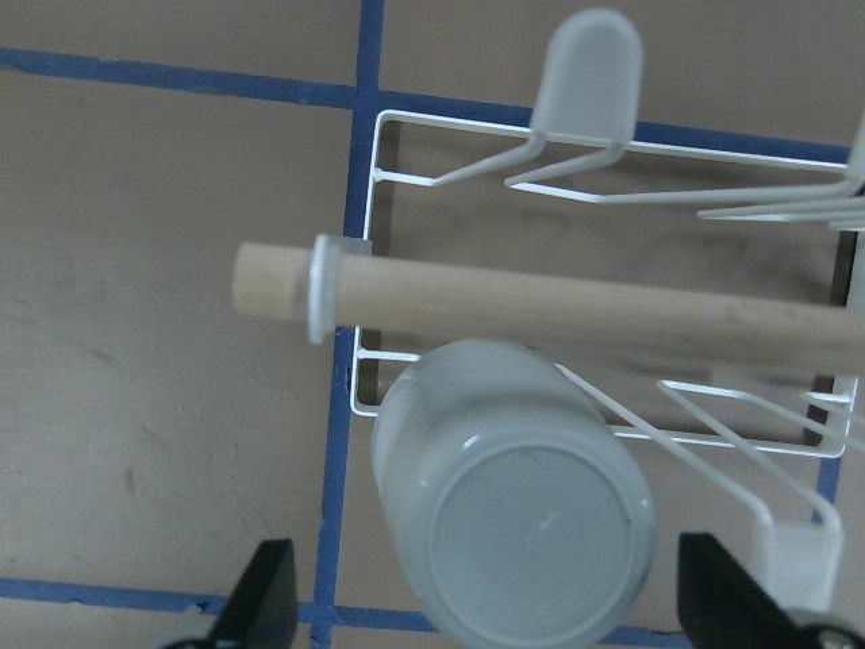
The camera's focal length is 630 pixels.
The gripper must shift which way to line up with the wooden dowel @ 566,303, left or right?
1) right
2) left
1
